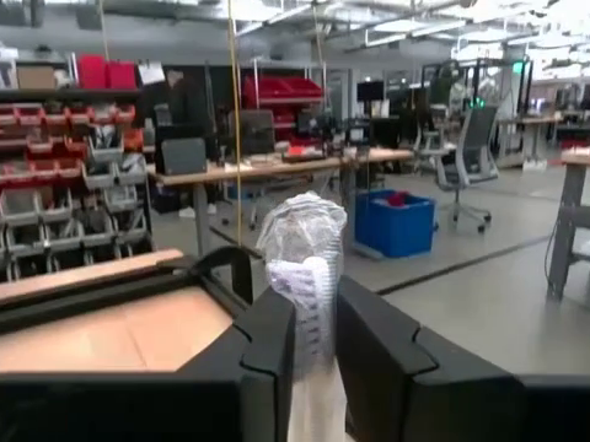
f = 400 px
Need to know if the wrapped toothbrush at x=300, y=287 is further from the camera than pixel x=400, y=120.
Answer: no
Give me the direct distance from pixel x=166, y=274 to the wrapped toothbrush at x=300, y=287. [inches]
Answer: 20.8in
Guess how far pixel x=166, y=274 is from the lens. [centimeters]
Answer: 58.1cm
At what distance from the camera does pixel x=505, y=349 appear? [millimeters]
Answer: 1775mm
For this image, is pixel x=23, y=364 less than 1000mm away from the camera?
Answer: yes
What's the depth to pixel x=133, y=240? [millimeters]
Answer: 2041mm
